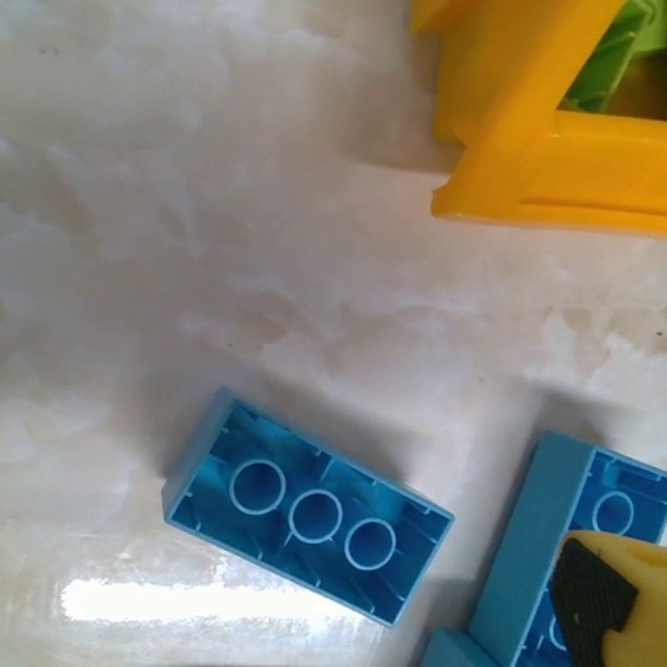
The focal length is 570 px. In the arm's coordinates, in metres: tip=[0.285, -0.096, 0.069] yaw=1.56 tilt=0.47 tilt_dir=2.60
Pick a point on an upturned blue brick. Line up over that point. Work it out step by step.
Upturned blue brick: pixel (304, 506)
Where the gripper would land: (227, 486)
Gap right in the picture ≈ 0.020 m
Gap up in the picture ≈ -0.007 m
Picture right, in the arm's axes = (cos(yaw), sin(yaw)) = (cos(1.56), sin(1.56)) = (0.011, 1.000)
Picture up, in the arm's axes = (-sin(yaw), cos(yaw)) = (-1.000, 0.011)
Move = gap right * picture right + gap up * picture up = 0.020 * (0.011, 1.000) + (-0.007) * (-1.000, 0.011) = (0.007, 0.020) m
Goal = tip + move = (0.285, -0.096) + (0.007, 0.020) = (0.292, -0.076) m
Length of the move = sqrt(0.007^2 + 0.020^2) = 0.021 m
Lined up already (within 0.02 m)? 0.021 >= 0.02, so no
